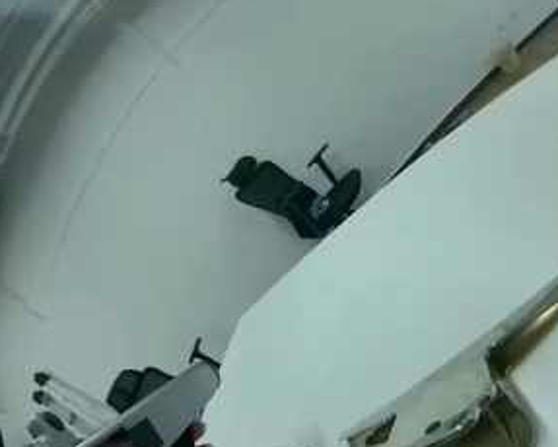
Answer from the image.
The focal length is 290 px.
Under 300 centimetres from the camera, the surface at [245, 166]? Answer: yes
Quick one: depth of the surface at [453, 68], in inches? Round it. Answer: about 95 inches
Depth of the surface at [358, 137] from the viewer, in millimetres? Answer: about 2471 millimetres
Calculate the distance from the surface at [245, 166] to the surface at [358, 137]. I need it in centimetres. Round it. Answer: about 95 centimetres
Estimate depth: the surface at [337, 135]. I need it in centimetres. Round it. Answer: about 246 centimetres
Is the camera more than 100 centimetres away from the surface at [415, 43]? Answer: yes
